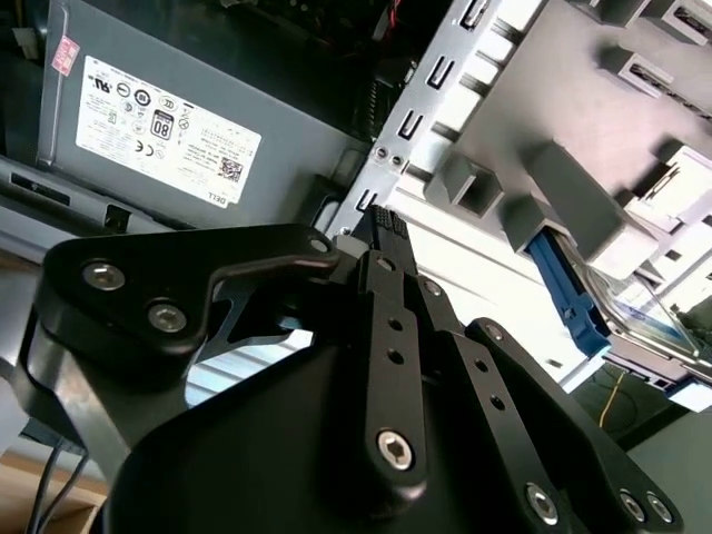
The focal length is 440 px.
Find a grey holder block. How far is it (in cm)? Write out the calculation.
Position in the image: (621, 61)
Edges: (606, 52), (663, 88)
Span in the image = √((663 − 606)² + (88 − 52)²) = 67 px
Actual span ≈ 4.5 cm
Distance = focal length × actual span ÷ span in the image = 440 × 4.5 ÷ 67 = 29.6 cm
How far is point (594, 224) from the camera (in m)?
0.245
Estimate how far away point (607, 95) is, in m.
0.317
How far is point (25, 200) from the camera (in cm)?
20.6
